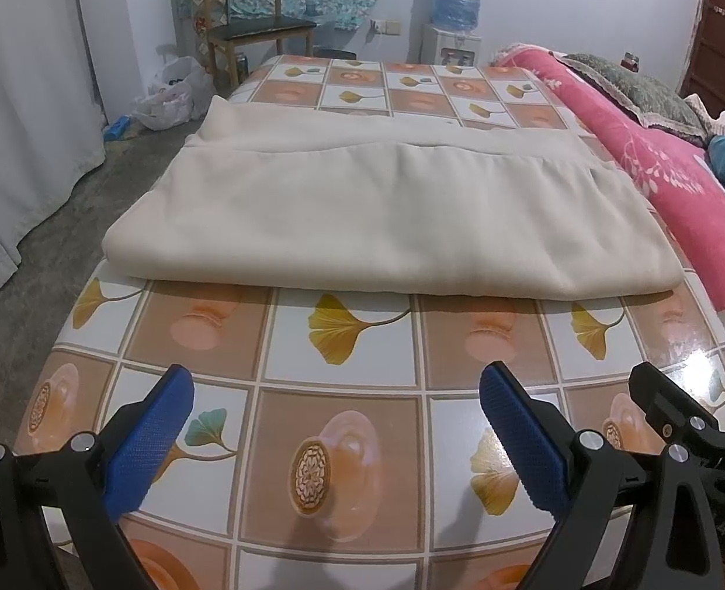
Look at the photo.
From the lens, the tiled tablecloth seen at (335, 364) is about 22.9 cm away.
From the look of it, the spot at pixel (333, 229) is 26.2 cm from the camera.
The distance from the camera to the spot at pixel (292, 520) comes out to 16.6 cm.
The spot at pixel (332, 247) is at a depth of 25.3 cm.
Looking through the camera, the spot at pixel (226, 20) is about 140.6 cm away.
